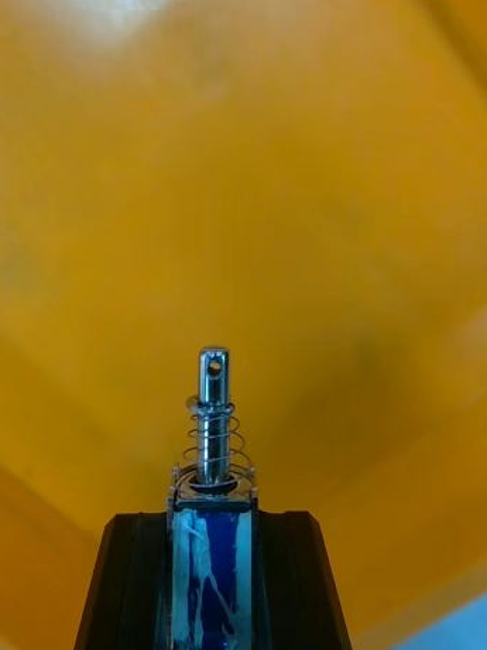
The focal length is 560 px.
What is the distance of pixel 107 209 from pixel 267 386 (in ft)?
0.343

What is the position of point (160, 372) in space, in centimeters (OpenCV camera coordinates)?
(-3.7, 2.1, 25.0)

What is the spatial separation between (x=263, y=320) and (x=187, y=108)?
0.305ft

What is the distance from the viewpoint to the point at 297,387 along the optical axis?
0.255 meters

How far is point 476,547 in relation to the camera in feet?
0.704

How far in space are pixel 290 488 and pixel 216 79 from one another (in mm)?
189

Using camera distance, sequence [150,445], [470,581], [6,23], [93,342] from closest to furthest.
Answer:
[6,23] → [470,581] → [93,342] → [150,445]

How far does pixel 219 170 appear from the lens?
0.213 m

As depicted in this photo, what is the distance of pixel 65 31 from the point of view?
0.620 feet

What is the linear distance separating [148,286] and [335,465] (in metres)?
0.124

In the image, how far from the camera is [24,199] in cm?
21.5

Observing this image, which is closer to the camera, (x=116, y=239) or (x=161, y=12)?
(x=161, y=12)

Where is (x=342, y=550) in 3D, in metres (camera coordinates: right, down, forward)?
(0.043, 0.098, 0.257)

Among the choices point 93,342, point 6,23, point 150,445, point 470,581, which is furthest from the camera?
point 150,445

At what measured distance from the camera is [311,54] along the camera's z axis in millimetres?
196

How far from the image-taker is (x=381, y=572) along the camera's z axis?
0.235 m

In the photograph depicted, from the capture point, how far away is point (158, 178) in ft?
0.700

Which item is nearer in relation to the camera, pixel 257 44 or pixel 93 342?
pixel 257 44

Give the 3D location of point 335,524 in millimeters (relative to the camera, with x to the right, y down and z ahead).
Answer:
(43, 93, 272)

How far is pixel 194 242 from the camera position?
8.86 inches

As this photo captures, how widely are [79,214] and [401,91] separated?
134 mm
